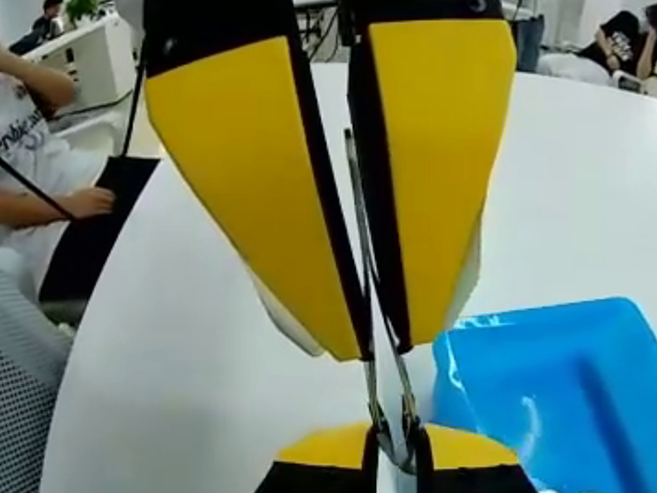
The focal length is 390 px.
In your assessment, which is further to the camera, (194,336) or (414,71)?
(194,336)

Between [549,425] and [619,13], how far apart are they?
2.528 metres

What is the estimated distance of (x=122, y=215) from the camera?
71.8 centimetres

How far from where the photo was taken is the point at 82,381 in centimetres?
20.9

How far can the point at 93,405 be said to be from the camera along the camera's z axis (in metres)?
0.197

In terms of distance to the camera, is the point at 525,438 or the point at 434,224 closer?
the point at 434,224

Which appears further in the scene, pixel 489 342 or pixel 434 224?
pixel 489 342

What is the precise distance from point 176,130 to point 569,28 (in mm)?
4631

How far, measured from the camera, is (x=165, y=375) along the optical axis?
214 millimetres

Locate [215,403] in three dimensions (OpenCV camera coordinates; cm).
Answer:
(-6.7, 8.6, 20.1)

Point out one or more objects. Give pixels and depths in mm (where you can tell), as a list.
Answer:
- blue tray [621,410]: 161 mm
- tweezers [364,224]

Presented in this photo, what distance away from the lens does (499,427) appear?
0.575 ft

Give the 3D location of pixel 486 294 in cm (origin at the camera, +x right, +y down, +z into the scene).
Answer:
(10.6, 3.3, 24.8)

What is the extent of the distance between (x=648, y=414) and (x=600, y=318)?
0.207ft

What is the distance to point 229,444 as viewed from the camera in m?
0.183

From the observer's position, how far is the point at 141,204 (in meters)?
0.349

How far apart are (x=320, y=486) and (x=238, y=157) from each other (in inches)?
2.66

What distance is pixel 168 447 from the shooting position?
7.10 inches
